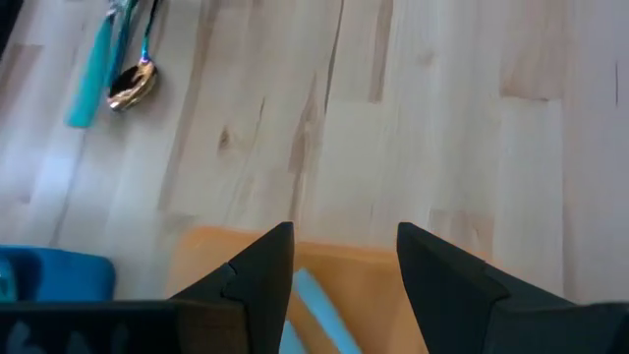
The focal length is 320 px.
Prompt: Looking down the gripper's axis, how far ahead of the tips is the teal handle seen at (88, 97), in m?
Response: The axial distance from the jaws to the teal handle seen at (88, 97) is 0.216 m.

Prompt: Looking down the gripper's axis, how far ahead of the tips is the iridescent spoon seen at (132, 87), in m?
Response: The axial distance from the jaws to the iridescent spoon seen at (132, 87) is 0.196 m.

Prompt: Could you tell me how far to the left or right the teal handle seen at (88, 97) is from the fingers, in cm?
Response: I need to move sideways to line up with the teal handle seen at (88, 97), and the move is 23.2 cm left.

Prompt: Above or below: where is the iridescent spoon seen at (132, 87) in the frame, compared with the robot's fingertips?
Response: In the frame, the iridescent spoon seen at (132, 87) is above the robot's fingertips.

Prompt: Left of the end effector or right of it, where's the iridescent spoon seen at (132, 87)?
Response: In the photo, the iridescent spoon seen at (132, 87) is found to the left of the gripper.

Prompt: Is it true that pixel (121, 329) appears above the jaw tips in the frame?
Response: No.

